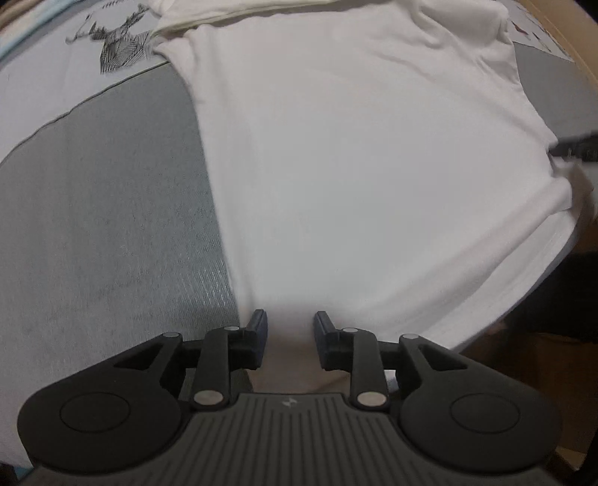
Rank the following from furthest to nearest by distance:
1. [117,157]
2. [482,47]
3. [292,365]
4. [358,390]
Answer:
[482,47], [117,157], [292,365], [358,390]

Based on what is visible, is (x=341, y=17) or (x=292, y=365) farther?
(x=341, y=17)

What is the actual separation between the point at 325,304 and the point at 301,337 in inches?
0.99

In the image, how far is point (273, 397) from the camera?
0.201ft

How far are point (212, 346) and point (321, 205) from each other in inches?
4.77

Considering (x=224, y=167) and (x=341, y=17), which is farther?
(x=341, y=17)

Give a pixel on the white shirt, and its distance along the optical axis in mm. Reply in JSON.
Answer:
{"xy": [355, 168], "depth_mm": 188}

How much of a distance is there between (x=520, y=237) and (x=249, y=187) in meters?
0.239

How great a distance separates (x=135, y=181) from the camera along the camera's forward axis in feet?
0.569

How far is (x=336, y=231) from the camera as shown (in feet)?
0.581

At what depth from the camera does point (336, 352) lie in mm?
100

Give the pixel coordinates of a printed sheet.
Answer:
(45, 75)

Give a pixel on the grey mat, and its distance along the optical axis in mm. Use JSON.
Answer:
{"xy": [111, 224], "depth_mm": 165}

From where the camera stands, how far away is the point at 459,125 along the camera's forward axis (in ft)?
0.686

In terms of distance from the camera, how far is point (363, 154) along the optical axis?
0.192m

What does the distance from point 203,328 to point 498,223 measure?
0.245 m

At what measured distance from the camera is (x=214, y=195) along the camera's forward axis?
0.576 feet

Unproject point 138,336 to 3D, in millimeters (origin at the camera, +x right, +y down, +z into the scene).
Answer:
(-98, 56, 152)

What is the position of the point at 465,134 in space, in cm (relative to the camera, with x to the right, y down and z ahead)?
(16.4, -10.9, 20.8)

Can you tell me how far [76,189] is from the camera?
16.8 centimetres
